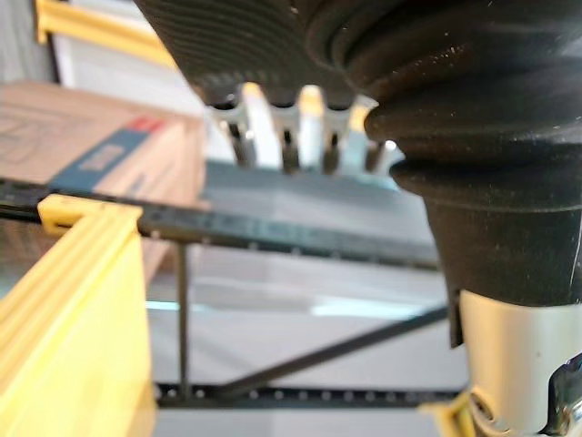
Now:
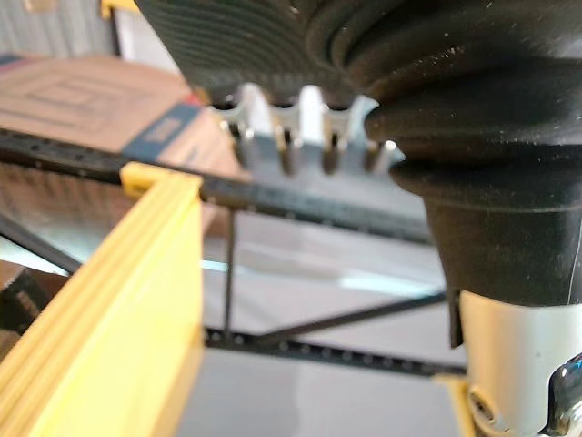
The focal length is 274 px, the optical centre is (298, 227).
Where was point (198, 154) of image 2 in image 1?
[145, 182]
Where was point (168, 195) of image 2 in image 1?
[99, 231]
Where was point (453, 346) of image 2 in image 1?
on the gripper
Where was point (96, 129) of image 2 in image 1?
[19, 159]
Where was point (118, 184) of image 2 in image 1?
[37, 221]
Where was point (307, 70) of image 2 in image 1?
on the gripper
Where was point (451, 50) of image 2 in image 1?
on the gripper
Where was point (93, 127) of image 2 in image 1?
[14, 157]
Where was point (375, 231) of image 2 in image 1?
[347, 257]
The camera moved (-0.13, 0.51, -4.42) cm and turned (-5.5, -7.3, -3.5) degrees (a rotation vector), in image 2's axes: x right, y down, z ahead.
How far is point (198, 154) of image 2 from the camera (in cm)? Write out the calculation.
Match in image 1: (145, 182)
Lens distortion: small
Without the rotation = (145, 182) rotated by (5.5, 7.3, 3.5) degrees = (189, 150)
Parallax in x = 189 - 198 = -9 px, too small to triangulate
Estimated depth ≈ 67.9 cm
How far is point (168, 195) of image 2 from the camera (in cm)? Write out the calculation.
Match in image 1: (99, 231)
Lens distortion: small
Without the rotation = (99, 231) rotated by (5.5, 7.3, 3.5) degrees = (148, 195)
Parallax in x = 148 - 168 = -20 px
Pixels from centre = 148 - 298 = -150 px
Depth = (focal length × move right - pixels from centre × move ahead) / parallax = (274 × (-0.13) - (-150) × (-4.42)) / (-20) = (-35.62 - 663) / (-20) = -698.62 / (-20) = 34.9 cm
